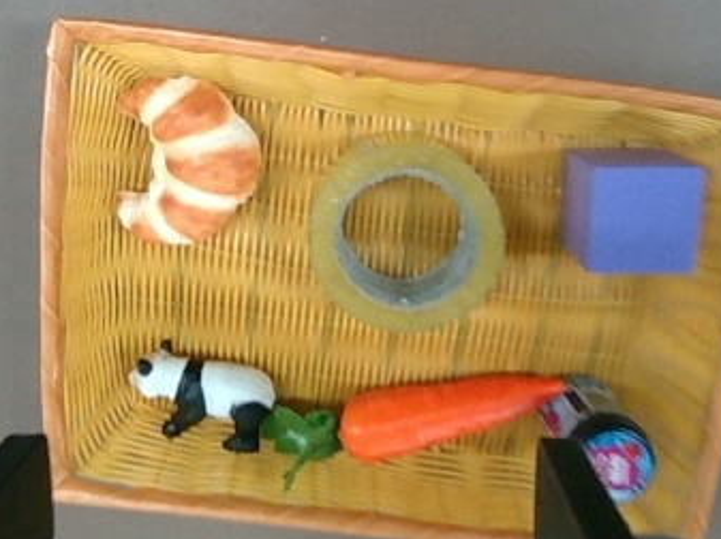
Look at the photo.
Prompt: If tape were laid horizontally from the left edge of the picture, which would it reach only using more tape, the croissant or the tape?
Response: the tape

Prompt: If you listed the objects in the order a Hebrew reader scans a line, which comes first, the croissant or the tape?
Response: the tape

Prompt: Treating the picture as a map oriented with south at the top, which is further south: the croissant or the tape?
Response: the croissant

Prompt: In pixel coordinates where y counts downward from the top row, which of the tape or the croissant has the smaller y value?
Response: the croissant

